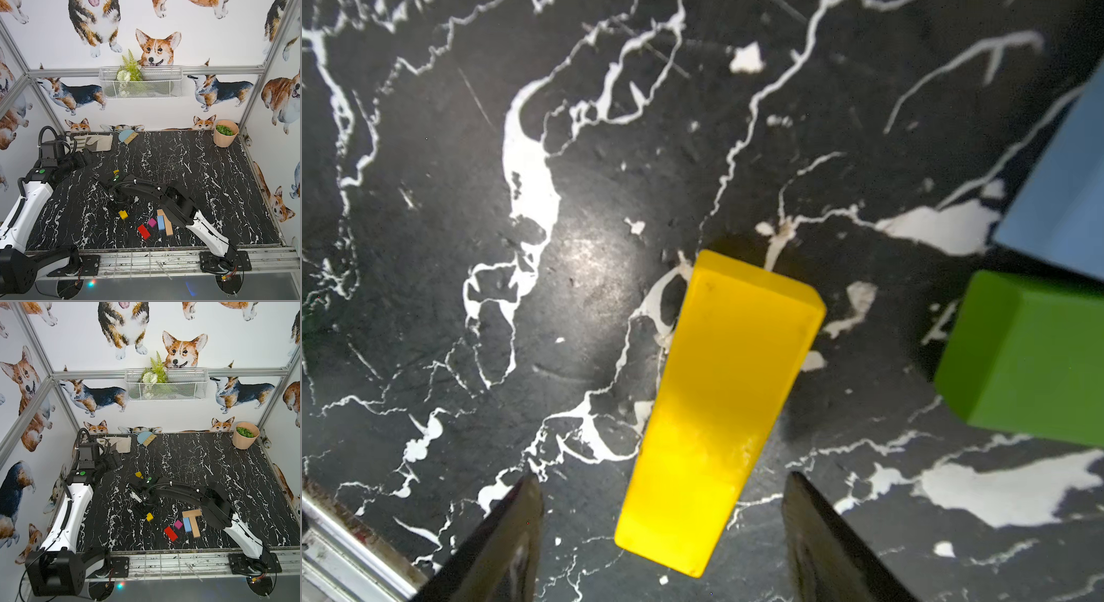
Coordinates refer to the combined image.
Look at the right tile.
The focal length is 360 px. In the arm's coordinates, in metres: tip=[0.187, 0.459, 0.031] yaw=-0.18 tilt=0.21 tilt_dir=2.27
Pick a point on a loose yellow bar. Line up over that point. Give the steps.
Loose yellow bar: at (721, 396)
Where the gripper would land: (667, 481)
Offset right in the image ≈ 0.013 m
Offset up in the image ≈ 0.028 m
Image right, in the arm's axes = (cos(yaw), sin(yaw)) = (cos(-0.18), sin(-0.18)) = (0.984, -0.179)
Image up, in the arm's axes = (-sin(yaw), cos(yaw)) = (0.179, 0.984)
Move = offset right × image right + offset up × image up = 0.013 × (0.984, -0.179) + 0.028 × (0.179, 0.984) = (0.018, 0.025) m
Goal = tip + move = (0.187, 0.459) + (0.018, 0.025) = (0.205, 0.484) m
Length of the move = √(0.018² + 0.025²) = 0.031 m
Lined up already (within 0.02 m)? 0.031 ≥ 0.02, so no
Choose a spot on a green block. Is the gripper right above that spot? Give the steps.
Green block: at (1062, 362)
Where the gripper would land: (667, 481)
Offset right in the image ≈ 0.078 m
Offset up in the image ≈ 0.044 m
Image right, in the arm's axes = (cos(yaw), sin(yaw)) = (cos(-0.18), sin(-0.18)) = (0.984, -0.179)
Image up, in the arm's axes = (-sin(yaw), cos(yaw)) = (0.179, 0.984)
Move = offset right × image right + offset up × image up = 0.078 × (0.984, -0.179) + 0.044 × (0.179, 0.984) = (0.085, 0.029) m
Goal = tip + move = (0.187, 0.459) + (0.085, 0.029) = (0.272, 0.488) m
Length of the move = √(0.085² + 0.029²) = 0.090 m
Lined up (within 0.02 m)? 0.090 ≥ 0.02, so no
